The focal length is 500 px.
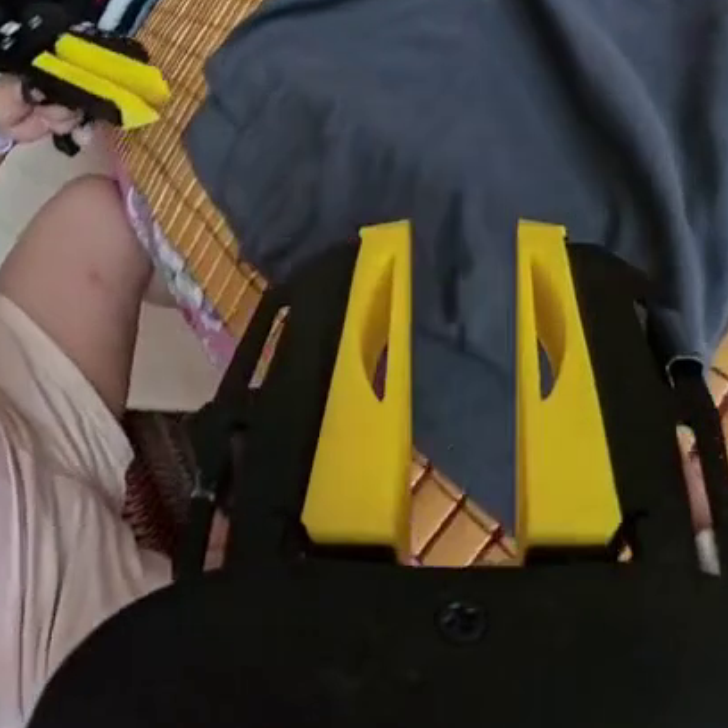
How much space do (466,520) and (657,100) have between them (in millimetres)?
194

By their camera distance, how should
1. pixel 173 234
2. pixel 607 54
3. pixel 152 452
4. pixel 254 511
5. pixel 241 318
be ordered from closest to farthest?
pixel 254 511
pixel 607 54
pixel 241 318
pixel 173 234
pixel 152 452

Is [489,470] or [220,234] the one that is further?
[220,234]

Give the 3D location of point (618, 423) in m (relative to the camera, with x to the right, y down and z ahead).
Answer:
(0.037, 0.011, 0.069)

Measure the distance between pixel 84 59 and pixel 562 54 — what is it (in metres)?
0.295

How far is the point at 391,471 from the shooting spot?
7.2 cm

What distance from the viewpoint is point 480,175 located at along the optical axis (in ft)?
0.651

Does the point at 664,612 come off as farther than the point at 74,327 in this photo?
No

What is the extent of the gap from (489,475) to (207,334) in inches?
9.62

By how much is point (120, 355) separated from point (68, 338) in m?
0.055

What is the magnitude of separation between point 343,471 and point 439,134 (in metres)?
0.186

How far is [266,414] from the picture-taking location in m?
0.081

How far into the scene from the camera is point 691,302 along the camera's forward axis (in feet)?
0.489

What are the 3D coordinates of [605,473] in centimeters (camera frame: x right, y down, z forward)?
(3.3, 1.7, 6.5)

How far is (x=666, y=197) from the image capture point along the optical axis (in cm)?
14.9

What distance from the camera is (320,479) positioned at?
73mm

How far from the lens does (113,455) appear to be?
0.422 m

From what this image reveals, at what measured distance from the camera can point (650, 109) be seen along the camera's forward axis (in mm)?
154

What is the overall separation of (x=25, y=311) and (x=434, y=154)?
1.439 feet

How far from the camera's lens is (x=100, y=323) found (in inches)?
18.60

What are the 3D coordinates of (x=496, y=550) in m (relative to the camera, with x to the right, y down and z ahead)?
(0.051, 0.078, 0.199)

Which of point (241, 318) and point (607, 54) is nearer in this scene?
point (607, 54)

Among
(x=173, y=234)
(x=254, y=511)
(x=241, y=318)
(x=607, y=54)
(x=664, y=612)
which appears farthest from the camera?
(x=173, y=234)
